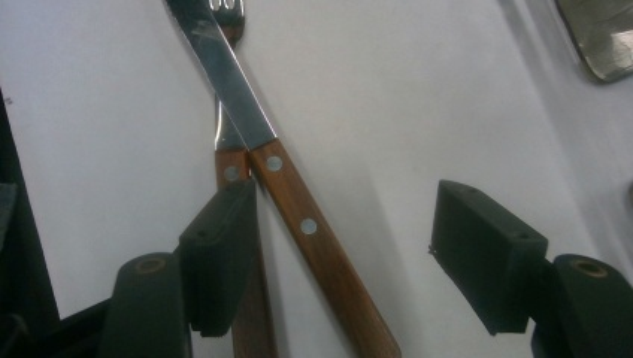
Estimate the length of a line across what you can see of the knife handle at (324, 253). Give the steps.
Actual span ≈ 1.5 cm
Opposite edges: (307, 263), (340, 245)
Apparent span = sqrt((340 - 307)^2 + (263 - 245)^2) = 38 px
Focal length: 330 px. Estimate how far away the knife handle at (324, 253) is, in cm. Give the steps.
Depth = focal length * actual span / apparent span = 330 * 1.5 / 38 = 13.0 cm
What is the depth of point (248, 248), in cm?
8.9
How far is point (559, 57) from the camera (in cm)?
15.1
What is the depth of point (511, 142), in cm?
14.4
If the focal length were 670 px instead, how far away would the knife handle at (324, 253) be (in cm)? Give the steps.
Depth = focal length * actual span / apparent span = 670 * 1.5 / 38 = 26.4 cm
